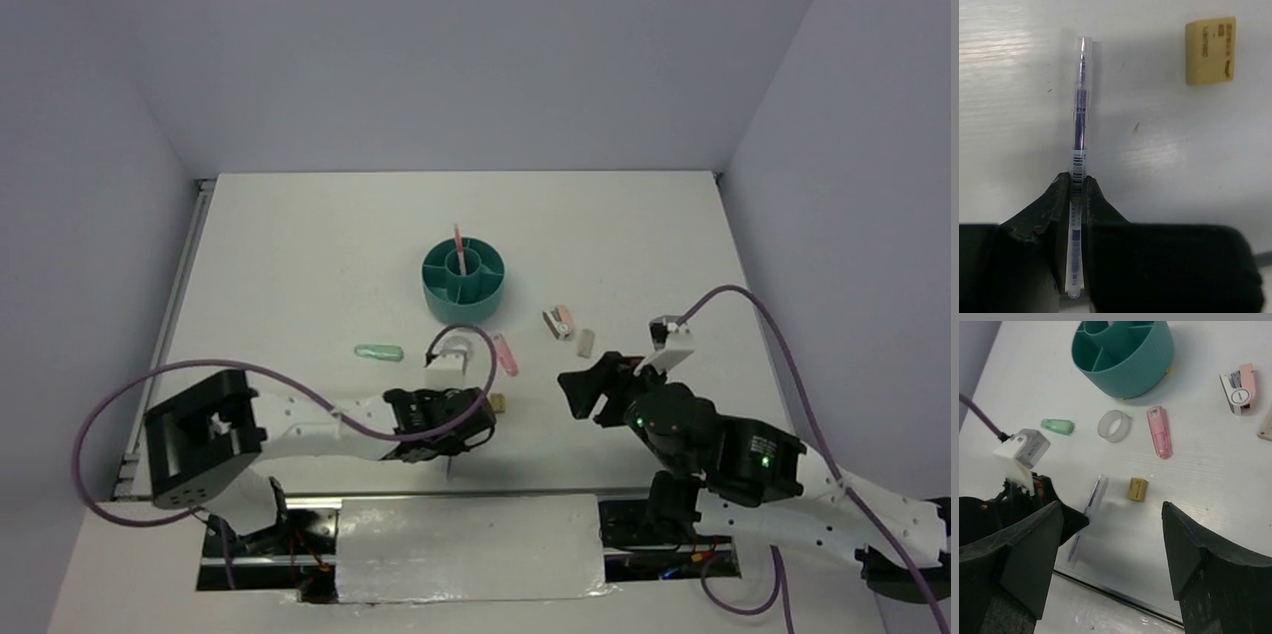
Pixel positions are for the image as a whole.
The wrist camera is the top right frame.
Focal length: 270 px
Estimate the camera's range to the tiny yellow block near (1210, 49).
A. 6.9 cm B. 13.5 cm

B

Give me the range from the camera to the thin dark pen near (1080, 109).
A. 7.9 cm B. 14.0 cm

B

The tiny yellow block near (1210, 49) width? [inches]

0.9 in.

